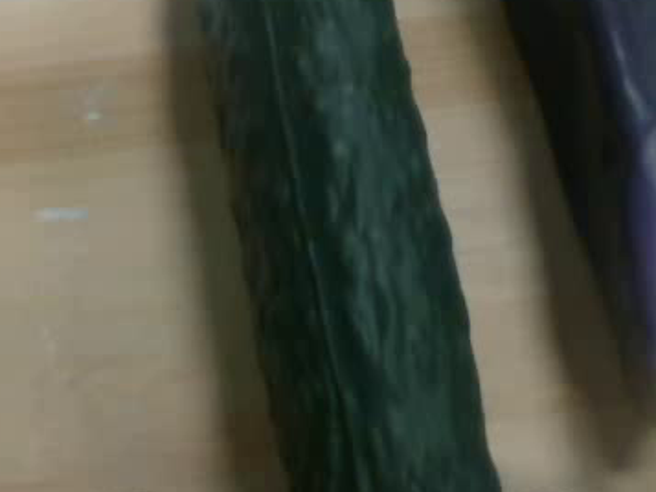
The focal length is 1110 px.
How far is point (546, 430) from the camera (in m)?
0.219
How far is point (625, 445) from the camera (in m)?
0.218
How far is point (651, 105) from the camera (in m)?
0.205
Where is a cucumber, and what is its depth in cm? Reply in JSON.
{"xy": [361, 307], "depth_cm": 18.1}
